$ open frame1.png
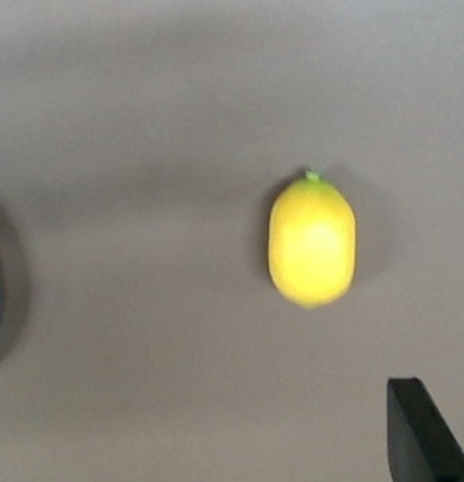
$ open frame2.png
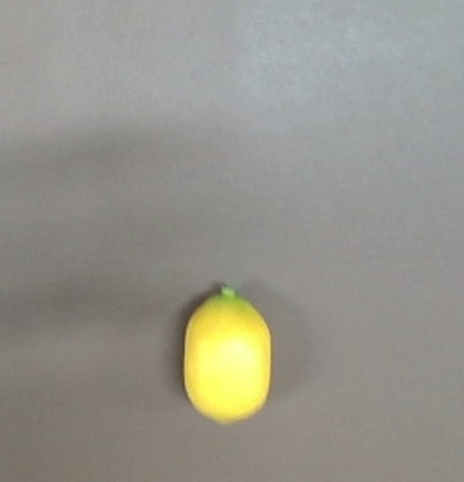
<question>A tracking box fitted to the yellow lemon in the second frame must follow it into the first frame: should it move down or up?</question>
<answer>up</answer>
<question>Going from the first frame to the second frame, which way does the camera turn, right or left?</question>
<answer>right</answer>
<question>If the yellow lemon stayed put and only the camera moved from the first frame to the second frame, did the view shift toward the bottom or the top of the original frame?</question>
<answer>the top</answer>
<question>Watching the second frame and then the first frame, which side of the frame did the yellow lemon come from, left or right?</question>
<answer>left</answer>
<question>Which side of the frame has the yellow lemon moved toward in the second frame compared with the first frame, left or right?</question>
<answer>left</answer>
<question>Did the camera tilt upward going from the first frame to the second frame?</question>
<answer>yes</answer>
